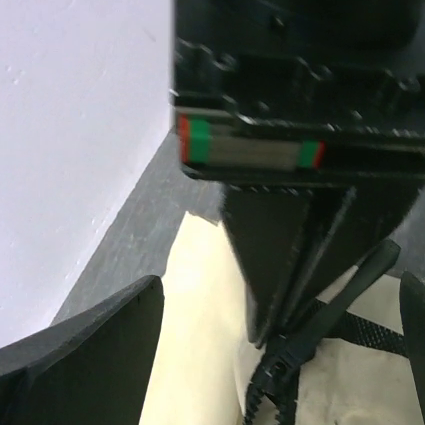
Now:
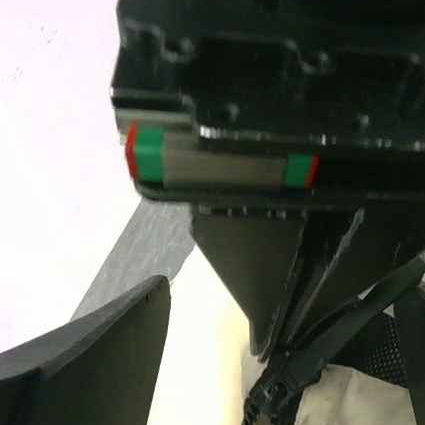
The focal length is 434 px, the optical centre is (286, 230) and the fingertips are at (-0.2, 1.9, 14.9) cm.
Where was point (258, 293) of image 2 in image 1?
[265, 270]
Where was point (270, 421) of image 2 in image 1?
[274, 402]
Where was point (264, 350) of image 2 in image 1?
[262, 335]
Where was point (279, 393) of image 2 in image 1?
[280, 371]
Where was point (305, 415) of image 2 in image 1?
[306, 388]
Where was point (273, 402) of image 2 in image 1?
[275, 380]
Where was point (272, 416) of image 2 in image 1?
[276, 392]
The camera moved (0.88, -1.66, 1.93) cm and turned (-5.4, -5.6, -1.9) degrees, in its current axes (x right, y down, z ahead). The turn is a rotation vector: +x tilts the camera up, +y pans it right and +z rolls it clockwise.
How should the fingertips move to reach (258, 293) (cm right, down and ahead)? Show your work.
Same point in image 1: (265, 270)
Lens distortion: small
Without the rotation = (265, 270) rotated by (5.4, 5.6, 1.9) degrees = (307, 229)
Disparity in y = 229 - 293 = -64 px
Pixels from centre = 229 - 230 = -1 px
Depth = (focal length * move down - pixels from centre * move ahead) / disparity = (434 * (-1.66) - (-1) * 1.93) / (-64) = (-720.44 - (-1.93)) / (-64) = -718.51 / (-64) = 11.2 cm
Right of the camera = (x - centre x) * depth / focal length = (258 - 286) * 11.2 / 434 = -0.7 cm
Down from the camera = (y - centre y) * depth / focal length = (293 - 230) * 11.2 / 434 = 1.6 cm
Offset = (right, down, depth) - fingertips = (-0.7, 1.6, 11.2) - (-0.2, 1.9, 14.9) = (-0.5, -0.3, -3.7) cm
Between the fingers? no
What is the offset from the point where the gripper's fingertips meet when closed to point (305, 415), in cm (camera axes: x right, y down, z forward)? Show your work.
Same point in image 1: (306, 388)
Lens distortion: small
Without the rotation = (306, 388) rotated by (5.4, 5.6, 1.9) degrees = (343, 345)
Disparity in y = 345 - 415 = -70 px
Pixels from centre = 345 - 230 = 115 px
Depth = (focal length * move down - pixels from centre * move ahead) / disparity = (434 * (-1.66) - 115 * 1.93) / (-70) = (-720.44 - 221.95) / (-70) = -942.39 / (-70) = 13.5 cm
Right of the camera = (x - centre x) * depth / focal length = (305 - 286) * 13.5 / 434 = 0.6 cm
Down from the camera = (y - centre y) * depth / focal length = (415 - 230) * 13.5 / 434 = 5.8 cm
Offset = (right, down, depth) - fingertips = (0.6, 5.8, 13.5) - (-0.2, 1.9, 14.9) = (0.8, 3.9, -1.4) cm
Between the fingers? maybe
